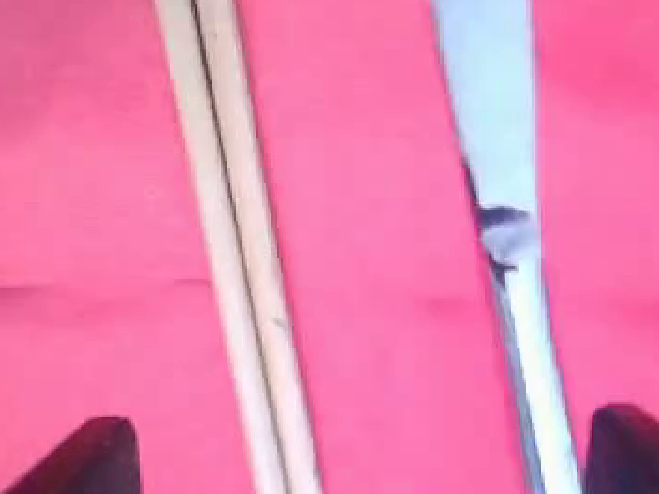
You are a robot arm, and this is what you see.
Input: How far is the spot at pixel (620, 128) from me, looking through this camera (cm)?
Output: 17.2 centimeters
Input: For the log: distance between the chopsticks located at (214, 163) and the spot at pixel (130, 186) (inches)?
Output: 0.6 inches
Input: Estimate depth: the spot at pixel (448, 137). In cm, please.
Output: 17.1 centimeters
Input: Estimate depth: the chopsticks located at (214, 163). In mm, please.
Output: 167 millimeters
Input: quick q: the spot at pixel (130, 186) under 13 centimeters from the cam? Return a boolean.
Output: false
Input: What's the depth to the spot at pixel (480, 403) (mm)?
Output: 186 millimeters
